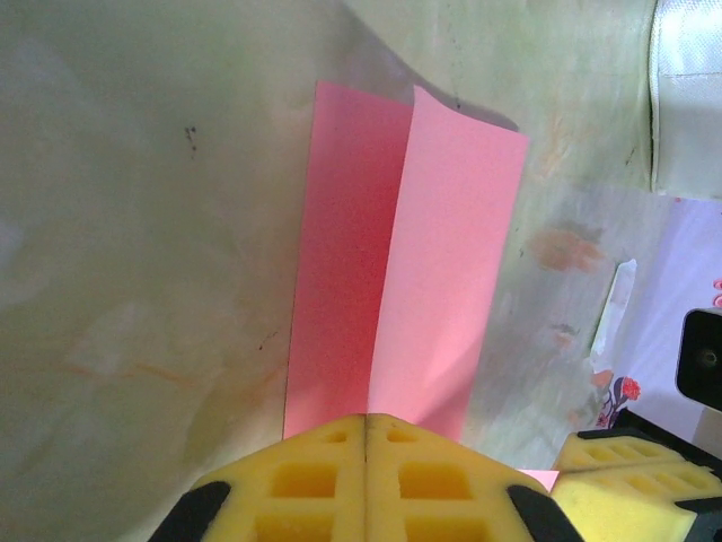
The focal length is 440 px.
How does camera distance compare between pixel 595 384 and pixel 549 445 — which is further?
pixel 595 384

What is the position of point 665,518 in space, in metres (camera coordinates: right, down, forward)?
(0.096, 0.079, 0.139)

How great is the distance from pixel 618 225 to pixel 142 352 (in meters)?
0.363

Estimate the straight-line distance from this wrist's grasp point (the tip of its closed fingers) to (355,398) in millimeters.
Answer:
26

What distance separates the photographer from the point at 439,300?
143 mm

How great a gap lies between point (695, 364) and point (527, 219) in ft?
0.342

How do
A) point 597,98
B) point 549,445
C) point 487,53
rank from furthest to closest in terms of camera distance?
1. point 549,445
2. point 597,98
3. point 487,53

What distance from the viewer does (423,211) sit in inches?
4.77

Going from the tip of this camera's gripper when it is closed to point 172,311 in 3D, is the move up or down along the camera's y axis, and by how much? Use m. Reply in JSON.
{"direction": "up", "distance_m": 0.023}

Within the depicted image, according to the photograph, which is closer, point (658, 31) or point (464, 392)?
point (464, 392)

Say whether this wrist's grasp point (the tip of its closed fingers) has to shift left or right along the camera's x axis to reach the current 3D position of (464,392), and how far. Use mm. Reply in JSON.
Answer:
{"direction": "right", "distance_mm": 42}

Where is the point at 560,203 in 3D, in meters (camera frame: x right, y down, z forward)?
(0.097, -0.033, 0.215)

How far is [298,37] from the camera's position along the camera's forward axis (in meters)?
0.077

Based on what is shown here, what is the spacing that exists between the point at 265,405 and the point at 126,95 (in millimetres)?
66

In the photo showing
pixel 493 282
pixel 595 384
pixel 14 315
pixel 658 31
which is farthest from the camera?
pixel 595 384

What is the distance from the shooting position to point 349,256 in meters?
0.103

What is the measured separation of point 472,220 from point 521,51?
5.7 cm

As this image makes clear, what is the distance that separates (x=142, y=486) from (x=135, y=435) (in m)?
0.011

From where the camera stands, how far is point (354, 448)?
7.4 cm

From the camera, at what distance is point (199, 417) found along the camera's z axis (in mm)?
84

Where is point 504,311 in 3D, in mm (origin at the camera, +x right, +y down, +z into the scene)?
(64, 18, 197)

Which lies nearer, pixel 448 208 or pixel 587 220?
pixel 448 208

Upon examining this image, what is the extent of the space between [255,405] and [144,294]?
3.8 cm

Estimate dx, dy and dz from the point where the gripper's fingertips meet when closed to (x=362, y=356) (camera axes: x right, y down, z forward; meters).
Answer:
(-0.001, -0.007, 0.023)

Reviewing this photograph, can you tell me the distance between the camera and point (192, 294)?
0.075 meters

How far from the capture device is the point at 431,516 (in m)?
0.058

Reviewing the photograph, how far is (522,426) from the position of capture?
0.937ft
